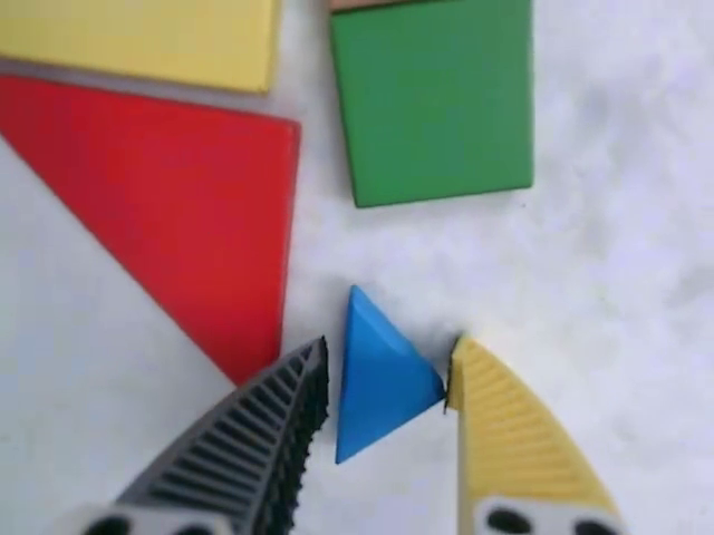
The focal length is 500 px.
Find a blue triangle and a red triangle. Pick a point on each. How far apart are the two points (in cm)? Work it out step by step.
Blue triangle: pixel (379, 373), depth ~ 11.4 cm
Red triangle: pixel (169, 213), depth ~ 11.0 cm
Gap across the image ~ 5.8 cm
Depth gap = 11.4 - 11.0 = 0.4 cm
Distance = sqrt(gap across the image**2 + depth gap**2) = sqrt(5.8**2 + 0.4**2) = 5.8 cm
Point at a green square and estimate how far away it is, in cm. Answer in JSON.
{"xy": [435, 100], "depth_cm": 9.3}
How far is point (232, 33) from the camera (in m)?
0.093
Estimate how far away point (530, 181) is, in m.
0.097
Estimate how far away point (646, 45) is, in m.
0.097
